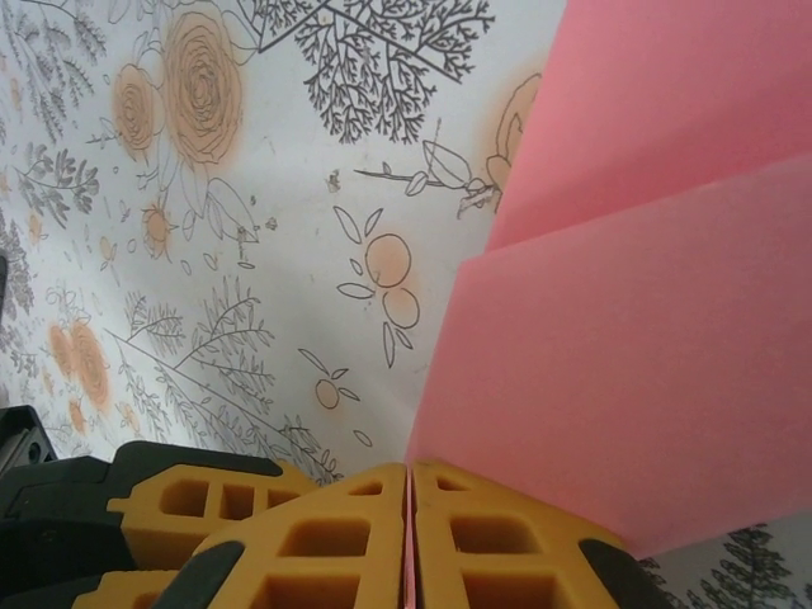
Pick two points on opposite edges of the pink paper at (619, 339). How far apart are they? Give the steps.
Real size ~ 4.7 cm
Opposite edges: (586, 224), (680, 544)
Size in the image = sqrt((680 - 586)**2 + (544 - 224)**2) = 334 px
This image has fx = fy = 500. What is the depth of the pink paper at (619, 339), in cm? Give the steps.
Distance = focal length * real size / size in the image = 500 * 4.7 / 334 = 7.0 cm
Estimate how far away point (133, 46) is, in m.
0.153
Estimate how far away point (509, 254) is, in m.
0.079
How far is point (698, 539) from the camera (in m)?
0.069
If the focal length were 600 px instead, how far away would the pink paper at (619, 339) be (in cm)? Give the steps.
Distance = focal length * real size / size in the image = 600 * 4.7 / 334 = 8.4 cm
